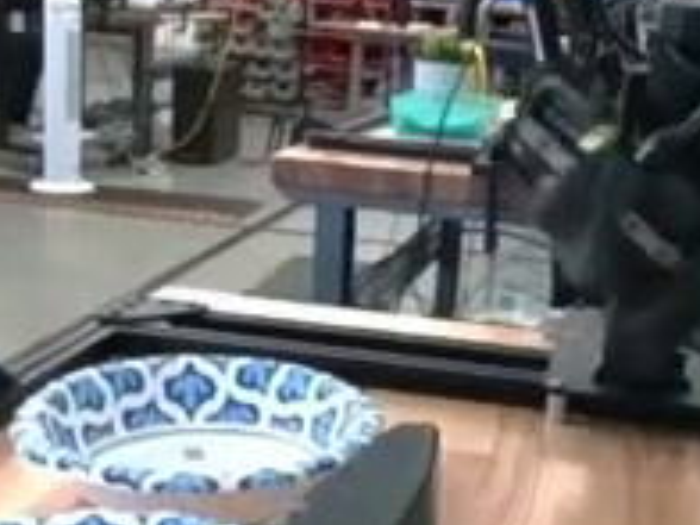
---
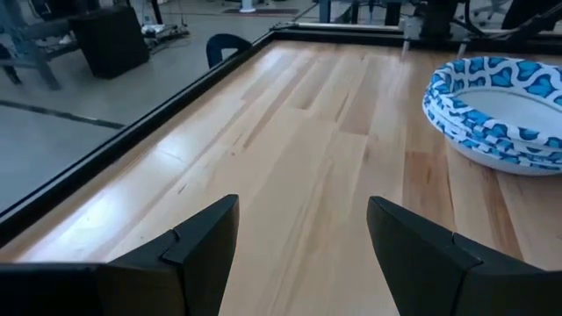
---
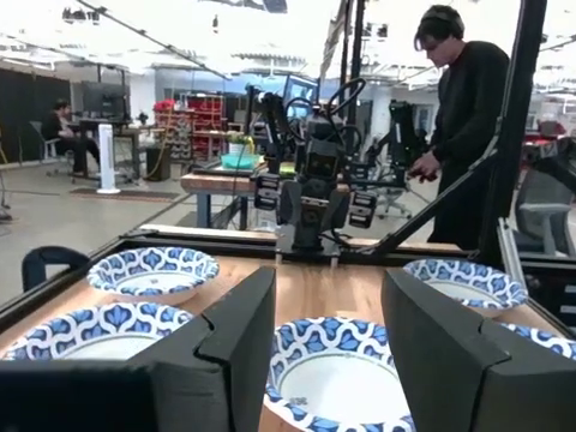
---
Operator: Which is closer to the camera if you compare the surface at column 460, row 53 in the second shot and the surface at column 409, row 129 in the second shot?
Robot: the surface at column 409, row 129 in the second shot
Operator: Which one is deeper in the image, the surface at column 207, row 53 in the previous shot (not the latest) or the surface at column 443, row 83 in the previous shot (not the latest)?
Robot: the surface at column 207, row 53 in the previous shot (not the latest)
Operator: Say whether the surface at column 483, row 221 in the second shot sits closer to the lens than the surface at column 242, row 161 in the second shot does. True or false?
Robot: true
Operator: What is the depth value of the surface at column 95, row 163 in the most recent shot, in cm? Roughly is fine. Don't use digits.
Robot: five hundred forty-four centimetres
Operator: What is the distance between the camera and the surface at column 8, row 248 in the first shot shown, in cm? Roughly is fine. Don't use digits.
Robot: four hundred fifty-three centimetres
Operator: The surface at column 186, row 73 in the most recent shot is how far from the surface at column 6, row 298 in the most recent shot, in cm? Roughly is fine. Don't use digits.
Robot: three hundred fifty-three centimetres
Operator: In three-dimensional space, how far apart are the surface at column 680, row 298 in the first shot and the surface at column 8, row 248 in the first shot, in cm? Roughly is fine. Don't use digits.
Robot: four hundred nine centimetres
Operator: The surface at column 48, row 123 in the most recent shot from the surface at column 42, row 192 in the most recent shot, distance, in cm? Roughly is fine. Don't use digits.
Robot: eighty-eight centimetres
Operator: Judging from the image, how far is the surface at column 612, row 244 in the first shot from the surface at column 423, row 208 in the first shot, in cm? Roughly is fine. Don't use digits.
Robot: one hundred seven centimetres
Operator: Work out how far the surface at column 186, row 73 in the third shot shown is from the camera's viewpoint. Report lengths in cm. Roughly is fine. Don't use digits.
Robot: five hundred centimetres
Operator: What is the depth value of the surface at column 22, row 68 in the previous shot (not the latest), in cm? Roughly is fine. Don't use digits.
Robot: three hundred centimetres
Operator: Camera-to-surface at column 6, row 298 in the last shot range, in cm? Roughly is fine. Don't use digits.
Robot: two hundred thirty-five centimetres
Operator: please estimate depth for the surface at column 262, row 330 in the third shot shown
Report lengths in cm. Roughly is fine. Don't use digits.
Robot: eight centimetres
